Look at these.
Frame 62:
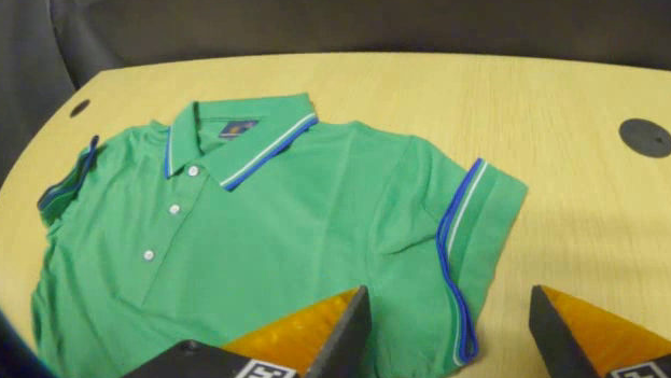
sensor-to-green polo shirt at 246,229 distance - 236 mm.
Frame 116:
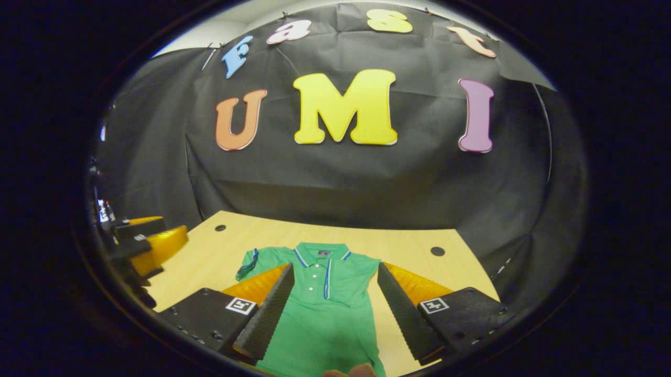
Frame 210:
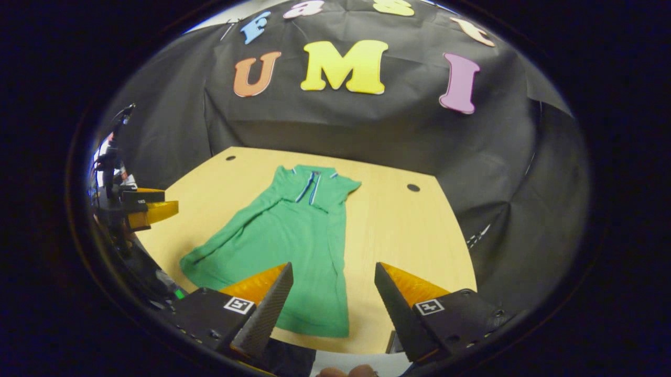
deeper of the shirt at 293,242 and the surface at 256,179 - The surface at 256,179.
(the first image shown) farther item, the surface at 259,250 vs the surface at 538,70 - The surface at 538,70.
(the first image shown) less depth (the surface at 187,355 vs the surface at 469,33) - The surface at 187,355.
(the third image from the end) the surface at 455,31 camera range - 334 mm.
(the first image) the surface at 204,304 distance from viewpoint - 201 mm.
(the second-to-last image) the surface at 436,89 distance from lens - 342 mm.
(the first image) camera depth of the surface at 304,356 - 100 mm.
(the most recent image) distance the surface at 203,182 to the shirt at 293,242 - 499 mm.
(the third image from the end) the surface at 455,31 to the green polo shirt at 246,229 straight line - 308 mm.
